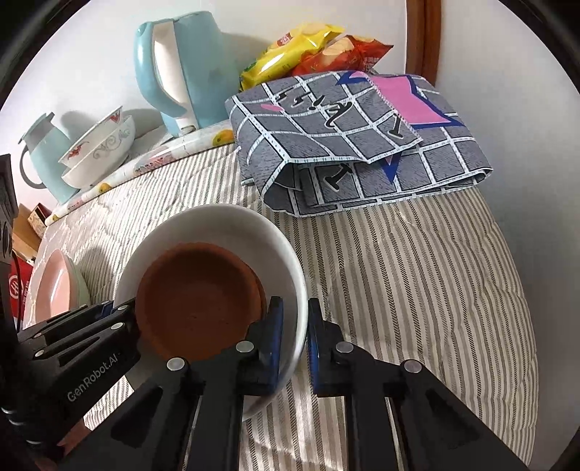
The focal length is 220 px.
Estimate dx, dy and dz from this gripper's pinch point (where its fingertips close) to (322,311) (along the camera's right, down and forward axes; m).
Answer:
(0.019, 0.009, 0.026)

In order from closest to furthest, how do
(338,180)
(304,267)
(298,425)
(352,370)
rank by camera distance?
1. (352,370)
2. (298,425)
3. (304,267)
4. (338,180)

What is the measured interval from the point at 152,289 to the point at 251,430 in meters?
0.117

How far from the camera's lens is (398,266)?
16.2 centimetres

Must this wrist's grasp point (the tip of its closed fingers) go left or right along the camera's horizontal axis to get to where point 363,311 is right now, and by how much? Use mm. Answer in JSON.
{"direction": "right", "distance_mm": 48}

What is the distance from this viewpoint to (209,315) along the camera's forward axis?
0.124 metres

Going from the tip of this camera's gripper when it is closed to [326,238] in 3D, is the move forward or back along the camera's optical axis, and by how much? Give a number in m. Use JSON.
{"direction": "forward", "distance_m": 0.053}

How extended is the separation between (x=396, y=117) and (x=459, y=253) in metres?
0.149

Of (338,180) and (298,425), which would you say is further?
(338,180)

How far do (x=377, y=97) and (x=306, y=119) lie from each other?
0.086 meters

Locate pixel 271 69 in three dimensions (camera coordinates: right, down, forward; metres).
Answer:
(-0.034, -0.265, 0.255)

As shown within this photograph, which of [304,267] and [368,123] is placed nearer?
[304,267]

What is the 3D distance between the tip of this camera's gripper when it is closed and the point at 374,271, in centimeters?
7.1

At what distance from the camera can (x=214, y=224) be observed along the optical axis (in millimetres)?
132

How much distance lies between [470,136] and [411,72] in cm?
30.7

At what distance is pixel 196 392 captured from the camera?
6.2 centimetres

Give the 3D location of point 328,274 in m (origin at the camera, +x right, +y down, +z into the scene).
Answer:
(0.026, 0.021, 0.168)

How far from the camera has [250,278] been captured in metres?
0.118

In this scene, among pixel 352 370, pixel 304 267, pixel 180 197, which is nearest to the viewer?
pixel 352 370

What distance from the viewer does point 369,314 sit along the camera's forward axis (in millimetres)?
149

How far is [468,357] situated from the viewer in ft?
0.383

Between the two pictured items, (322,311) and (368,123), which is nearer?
(322,311)

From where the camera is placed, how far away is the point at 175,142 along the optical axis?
0.254 m

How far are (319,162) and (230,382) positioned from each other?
0.146 m

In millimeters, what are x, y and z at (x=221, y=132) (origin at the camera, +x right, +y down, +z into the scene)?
(-94, -148, 250)

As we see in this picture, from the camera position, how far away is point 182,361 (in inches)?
2.56

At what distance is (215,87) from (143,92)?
0.108 meters
